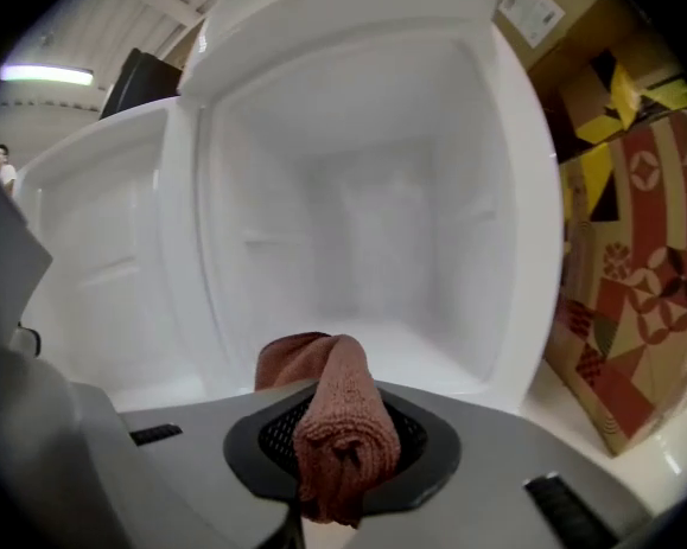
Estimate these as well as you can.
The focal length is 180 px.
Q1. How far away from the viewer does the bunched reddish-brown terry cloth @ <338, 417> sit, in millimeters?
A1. 48 mm.

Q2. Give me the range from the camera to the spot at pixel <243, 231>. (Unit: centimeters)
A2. 16.9 cm.

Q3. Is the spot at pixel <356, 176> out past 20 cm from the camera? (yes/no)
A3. Yes.

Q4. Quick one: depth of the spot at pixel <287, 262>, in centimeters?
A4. 23.4 cm.

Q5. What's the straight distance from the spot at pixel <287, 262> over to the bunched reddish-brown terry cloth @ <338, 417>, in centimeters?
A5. 21.0 cm.

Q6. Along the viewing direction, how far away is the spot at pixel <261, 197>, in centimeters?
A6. 19.2 cm.

